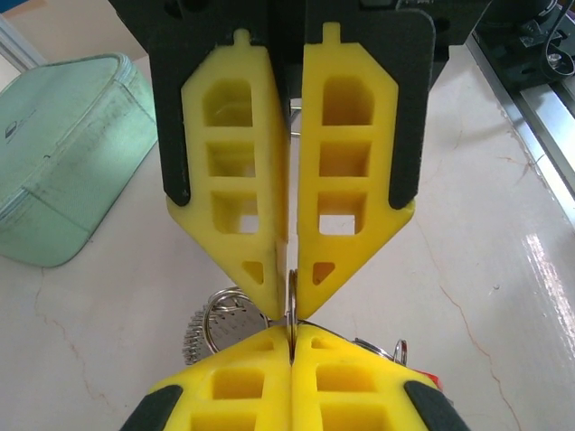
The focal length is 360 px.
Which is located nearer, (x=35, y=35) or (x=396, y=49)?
(x=396, y=49)

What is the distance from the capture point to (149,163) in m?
0.43

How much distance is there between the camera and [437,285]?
234mm

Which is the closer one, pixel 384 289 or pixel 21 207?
pixel 384 289

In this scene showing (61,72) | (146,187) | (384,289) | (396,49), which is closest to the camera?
(396,49)

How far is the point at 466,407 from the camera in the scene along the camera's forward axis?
192 millimetres

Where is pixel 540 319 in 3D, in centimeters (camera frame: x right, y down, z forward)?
(14.6, 6.0, 20.3)

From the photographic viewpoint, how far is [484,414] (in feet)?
0.62

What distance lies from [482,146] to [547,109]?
6.0cm

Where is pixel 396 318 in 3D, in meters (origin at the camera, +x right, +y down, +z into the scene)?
(0.071, 0.067, 0.231)

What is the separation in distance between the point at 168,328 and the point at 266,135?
255 millimetres

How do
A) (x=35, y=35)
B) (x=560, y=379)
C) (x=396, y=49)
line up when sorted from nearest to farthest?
(x=396, y=49) → (x=560, y=379) → (x=35, y=35)

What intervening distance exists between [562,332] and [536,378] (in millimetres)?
31

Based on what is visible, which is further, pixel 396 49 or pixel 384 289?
pixel 384 289

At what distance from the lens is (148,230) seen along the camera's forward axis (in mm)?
363

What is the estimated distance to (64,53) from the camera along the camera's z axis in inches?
27.61

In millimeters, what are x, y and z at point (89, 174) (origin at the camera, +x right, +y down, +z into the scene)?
(-211, -43, 378)

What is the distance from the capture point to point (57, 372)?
0.30 m

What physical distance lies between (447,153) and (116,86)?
1.154ft

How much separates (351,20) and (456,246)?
21.1 centimetres

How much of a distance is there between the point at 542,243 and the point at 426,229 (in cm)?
7.1

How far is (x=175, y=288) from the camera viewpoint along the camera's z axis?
0.31 m

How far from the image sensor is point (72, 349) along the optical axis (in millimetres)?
310
